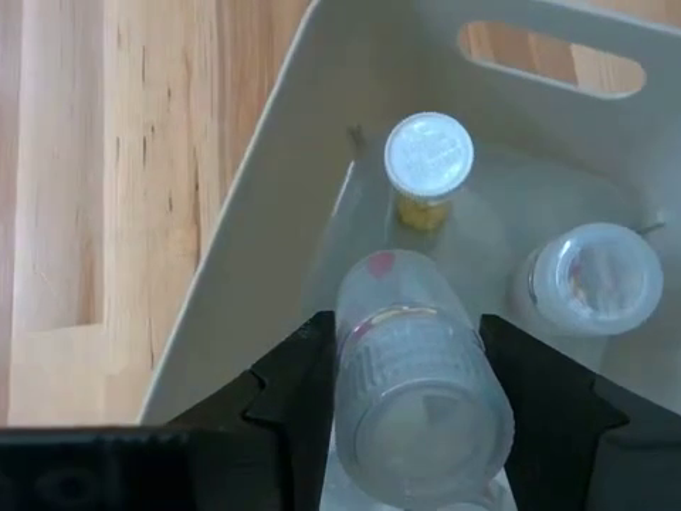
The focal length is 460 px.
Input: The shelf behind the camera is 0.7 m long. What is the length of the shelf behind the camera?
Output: 0.7 m
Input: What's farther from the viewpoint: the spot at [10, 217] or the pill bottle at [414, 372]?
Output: That would be the spot at [10, 217].
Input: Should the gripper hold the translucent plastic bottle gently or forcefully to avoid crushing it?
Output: Gently
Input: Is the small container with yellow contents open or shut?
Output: Shut, with a white lid
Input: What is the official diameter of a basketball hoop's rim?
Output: 18 inches (about 46 cm)
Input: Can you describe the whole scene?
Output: A black gripper is around a translucent plastic bottle above a pale plastic bin. Two other small containers with whitish lids are in the bin, one of them with something yellow inside. The bin rests on a light wooden surface.
